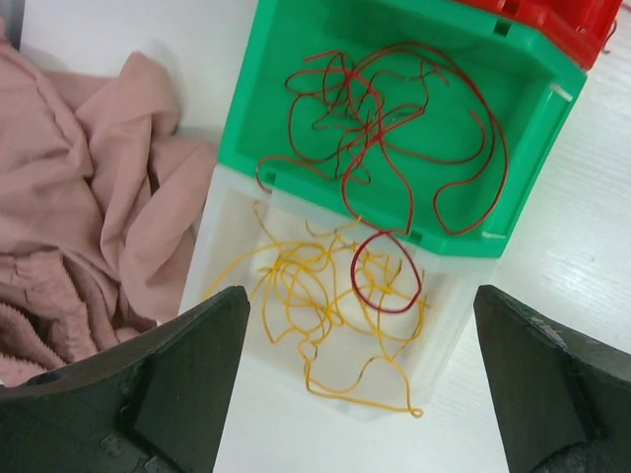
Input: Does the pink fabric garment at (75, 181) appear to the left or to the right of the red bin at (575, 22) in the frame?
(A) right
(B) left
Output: (B) left
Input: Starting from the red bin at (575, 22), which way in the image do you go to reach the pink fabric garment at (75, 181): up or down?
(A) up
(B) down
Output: (B) down
